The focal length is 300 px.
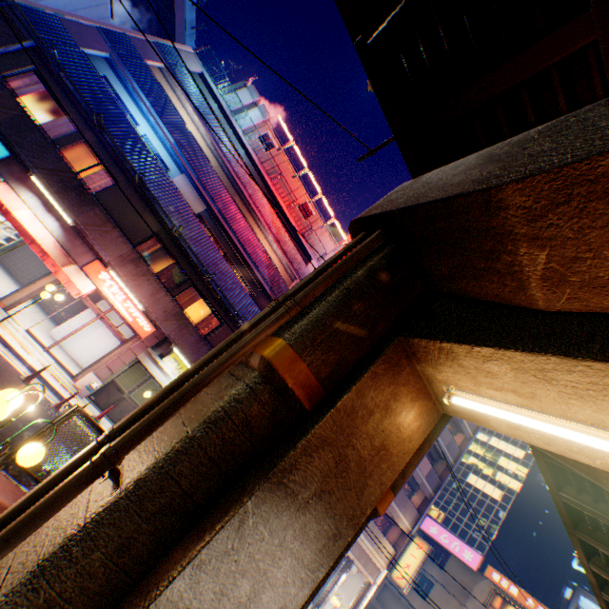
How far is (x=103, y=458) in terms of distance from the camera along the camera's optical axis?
315cm

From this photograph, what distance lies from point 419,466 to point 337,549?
2373 centimetres

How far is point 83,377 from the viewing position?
13727 millimetres

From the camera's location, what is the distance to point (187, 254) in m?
15.1

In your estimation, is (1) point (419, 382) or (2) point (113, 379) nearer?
(1) point (419, 382)

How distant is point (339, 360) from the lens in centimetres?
411

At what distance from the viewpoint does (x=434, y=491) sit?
24562 millimetres

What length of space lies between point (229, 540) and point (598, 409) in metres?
3.67

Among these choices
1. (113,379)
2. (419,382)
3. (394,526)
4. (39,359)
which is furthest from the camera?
(394,526)

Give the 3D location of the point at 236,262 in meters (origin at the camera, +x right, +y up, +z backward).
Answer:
(-4.24, 2.64, -18.97)

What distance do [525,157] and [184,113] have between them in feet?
72.1

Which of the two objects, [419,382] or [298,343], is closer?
[298,343]

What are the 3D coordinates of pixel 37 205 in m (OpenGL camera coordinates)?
(-11.18, 4.17, -12.76)

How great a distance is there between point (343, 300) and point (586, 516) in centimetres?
1062

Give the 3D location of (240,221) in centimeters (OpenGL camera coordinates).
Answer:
(-396, 513, -1875)

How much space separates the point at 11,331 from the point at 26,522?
1248cm

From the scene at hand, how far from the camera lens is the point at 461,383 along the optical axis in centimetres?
391

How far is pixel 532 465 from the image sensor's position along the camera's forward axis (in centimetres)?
5716

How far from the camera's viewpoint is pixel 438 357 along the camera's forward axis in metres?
3.93

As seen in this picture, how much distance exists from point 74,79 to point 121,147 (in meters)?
2.97

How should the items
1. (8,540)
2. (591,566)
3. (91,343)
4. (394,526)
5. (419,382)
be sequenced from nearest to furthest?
(8,540) < (419,382) < (591,566) < (91,343) < (394,526)

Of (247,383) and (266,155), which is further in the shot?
(266,155)

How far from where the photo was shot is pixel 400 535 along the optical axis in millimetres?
23281
